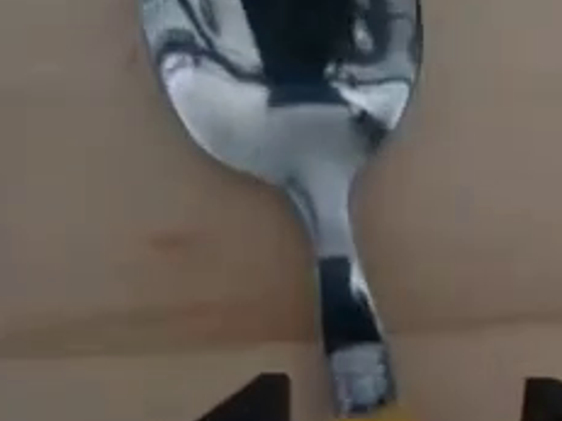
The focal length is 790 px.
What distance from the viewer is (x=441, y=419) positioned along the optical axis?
0.449ft

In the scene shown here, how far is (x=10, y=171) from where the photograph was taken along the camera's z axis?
0.132 meters

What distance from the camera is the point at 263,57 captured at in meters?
0.123

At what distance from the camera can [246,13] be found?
12.2 cm

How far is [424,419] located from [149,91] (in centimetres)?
7.3

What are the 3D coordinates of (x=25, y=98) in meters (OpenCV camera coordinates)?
(-0.040, -0.018, 0.131)

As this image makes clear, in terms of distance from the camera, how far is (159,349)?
0.135 m

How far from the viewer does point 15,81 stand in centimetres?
13.1

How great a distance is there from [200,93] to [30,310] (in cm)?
4.6

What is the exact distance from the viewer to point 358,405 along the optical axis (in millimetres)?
131

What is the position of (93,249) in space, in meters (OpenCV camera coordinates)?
(-0.031, 0.007, 0.133)

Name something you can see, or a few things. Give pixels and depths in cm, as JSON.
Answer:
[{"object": "spoon", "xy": [283, 8], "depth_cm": 12.1}]

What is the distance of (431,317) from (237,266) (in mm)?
35

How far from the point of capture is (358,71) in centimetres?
12.3

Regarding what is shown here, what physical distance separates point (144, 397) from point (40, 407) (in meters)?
0.018
